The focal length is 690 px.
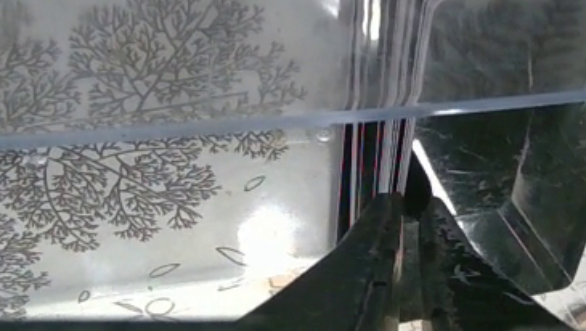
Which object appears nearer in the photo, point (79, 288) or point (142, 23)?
point (142, 23)

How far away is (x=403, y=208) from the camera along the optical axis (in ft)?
0.476

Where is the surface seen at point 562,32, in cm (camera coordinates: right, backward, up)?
(5.3, -12.9, 2.6)

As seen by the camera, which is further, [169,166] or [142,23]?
[169,166]

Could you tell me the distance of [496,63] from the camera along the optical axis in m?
0.125

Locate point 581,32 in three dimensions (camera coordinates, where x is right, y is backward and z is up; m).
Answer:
(0.057, -0.129, 0.026)

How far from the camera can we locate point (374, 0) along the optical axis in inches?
5.44

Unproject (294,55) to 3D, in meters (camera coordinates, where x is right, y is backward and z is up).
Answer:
(0.001, -0.149, 0.024)

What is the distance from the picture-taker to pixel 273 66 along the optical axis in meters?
0.150

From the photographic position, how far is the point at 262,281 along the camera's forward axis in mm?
190

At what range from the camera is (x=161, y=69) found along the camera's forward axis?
0.146 m

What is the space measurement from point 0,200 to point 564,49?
12.1 cm

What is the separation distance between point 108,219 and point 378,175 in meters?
0.062

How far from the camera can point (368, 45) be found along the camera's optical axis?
0.460 feet

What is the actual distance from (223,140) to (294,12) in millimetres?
34

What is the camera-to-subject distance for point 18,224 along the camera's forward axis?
16.4cm

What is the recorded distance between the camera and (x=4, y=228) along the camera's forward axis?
16.4 centimetres

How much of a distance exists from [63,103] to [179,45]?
26 millimetres

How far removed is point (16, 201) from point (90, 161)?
0.71 inches
